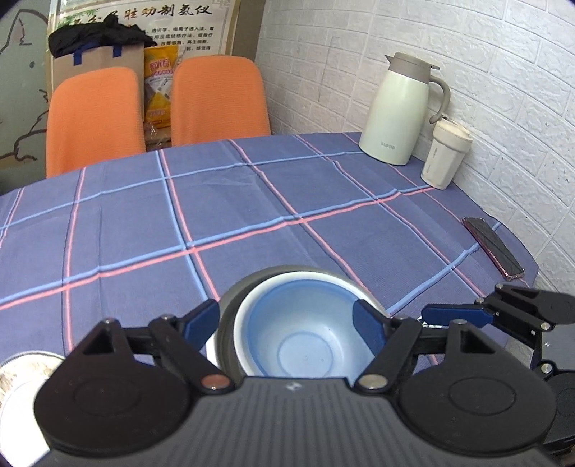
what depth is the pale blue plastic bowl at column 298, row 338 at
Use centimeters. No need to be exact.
23
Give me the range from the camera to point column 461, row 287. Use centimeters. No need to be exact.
31
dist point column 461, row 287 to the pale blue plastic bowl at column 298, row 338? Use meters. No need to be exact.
0.24
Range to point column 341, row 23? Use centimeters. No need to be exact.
67
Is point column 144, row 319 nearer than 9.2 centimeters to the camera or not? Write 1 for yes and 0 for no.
0
